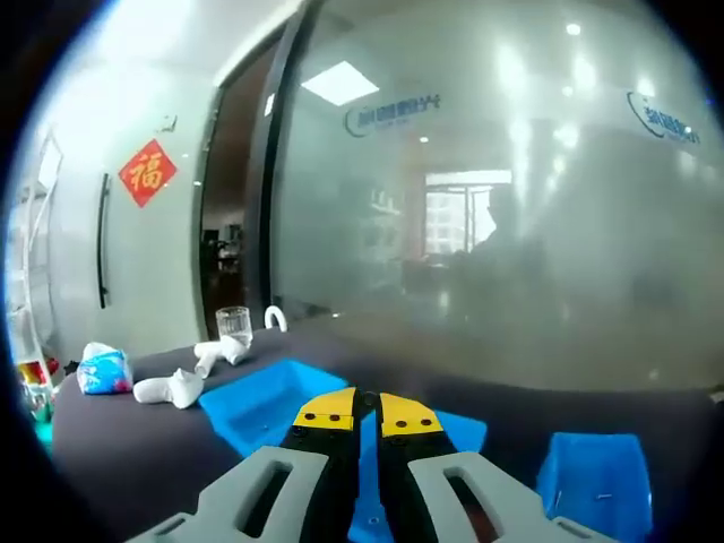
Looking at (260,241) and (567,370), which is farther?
(260,241)

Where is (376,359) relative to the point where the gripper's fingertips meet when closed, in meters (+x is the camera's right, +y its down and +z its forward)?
(-0.008, 0.106, 0.343)

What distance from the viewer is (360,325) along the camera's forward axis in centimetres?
53.4

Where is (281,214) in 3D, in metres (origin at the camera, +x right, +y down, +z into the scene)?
(-0.275, -0.193, 0.651)

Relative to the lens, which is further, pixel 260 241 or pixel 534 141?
pixel 260 241

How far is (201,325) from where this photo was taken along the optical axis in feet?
4.149

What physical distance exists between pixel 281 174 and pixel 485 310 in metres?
0.654

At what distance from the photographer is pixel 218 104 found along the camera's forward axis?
1.056 meters

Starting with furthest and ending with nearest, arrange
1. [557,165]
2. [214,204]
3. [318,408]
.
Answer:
[214,204] → [557,165] → [318,408]

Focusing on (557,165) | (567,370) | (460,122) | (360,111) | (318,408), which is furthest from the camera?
(360,111)

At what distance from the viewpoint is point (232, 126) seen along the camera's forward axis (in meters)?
0.945

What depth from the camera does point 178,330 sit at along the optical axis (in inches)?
44.50

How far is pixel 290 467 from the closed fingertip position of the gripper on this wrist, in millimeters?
86

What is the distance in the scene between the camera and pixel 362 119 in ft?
1.517

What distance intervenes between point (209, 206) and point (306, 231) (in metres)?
1.032

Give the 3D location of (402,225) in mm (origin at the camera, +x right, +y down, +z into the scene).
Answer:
(52, -103, 447)

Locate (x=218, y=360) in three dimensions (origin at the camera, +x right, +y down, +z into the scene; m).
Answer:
(-0.312, 0.161, 0.388)

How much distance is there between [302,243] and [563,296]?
1.961 ft

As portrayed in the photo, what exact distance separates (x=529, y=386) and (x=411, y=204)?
40.8 centimetres

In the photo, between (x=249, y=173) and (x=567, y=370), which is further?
(x=249, y=173)

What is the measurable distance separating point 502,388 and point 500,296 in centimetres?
15.9

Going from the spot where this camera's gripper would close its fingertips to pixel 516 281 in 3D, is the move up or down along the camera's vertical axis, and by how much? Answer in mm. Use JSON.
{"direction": "up", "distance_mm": 54}

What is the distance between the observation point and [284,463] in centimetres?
4.9

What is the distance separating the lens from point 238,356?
39.2 cm

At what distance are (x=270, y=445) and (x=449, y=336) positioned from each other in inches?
13.71

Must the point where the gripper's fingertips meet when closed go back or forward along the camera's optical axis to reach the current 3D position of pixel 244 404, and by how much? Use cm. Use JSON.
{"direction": "forward", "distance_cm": 12.7}

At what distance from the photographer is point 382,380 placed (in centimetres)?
38.8
